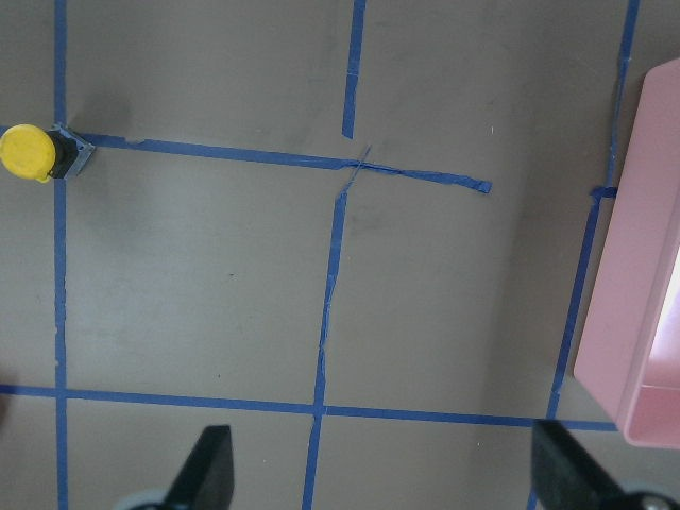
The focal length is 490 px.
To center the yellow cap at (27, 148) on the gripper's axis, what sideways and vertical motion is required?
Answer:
It's 23.7 cm to the left and 11.4 cm up in the gripper's frame.
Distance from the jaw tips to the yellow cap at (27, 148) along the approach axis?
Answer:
It's 19.8 cm.
